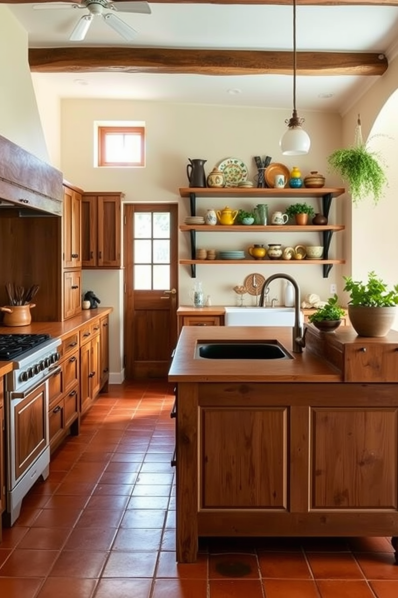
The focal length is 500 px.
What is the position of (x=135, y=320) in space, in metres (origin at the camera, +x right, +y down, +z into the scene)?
(-0.74, 0.24, 5.79)

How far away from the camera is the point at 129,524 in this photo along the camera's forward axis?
257 cm

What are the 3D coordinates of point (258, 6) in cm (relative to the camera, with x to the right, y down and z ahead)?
(41, -200, 342)

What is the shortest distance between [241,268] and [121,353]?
5.44ft

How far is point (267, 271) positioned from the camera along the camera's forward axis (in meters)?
5.57

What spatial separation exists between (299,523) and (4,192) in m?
2.33

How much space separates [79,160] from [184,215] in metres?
1.31

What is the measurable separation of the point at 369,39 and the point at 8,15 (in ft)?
8.95

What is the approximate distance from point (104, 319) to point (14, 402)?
106 inches

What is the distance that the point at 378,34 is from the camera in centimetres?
380

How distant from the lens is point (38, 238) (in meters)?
4.16

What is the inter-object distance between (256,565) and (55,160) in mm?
4512

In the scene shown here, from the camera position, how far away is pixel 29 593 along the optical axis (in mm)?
2014

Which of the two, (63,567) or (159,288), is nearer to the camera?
(63,567)

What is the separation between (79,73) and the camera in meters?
4.64

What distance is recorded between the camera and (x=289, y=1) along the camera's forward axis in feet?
10.5

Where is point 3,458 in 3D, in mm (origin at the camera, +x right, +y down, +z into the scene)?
(-958, 781, 2443)

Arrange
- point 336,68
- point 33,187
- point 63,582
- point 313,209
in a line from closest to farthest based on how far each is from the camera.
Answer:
1. point 63,582
2. point 33,187
3. point 336,68
4. point 313,209

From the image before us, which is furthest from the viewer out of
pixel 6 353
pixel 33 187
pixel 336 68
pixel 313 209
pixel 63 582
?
pixel 313 209

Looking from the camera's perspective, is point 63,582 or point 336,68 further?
point 336,68

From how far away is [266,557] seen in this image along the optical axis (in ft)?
7.45

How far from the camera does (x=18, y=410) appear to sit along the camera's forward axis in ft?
8.54
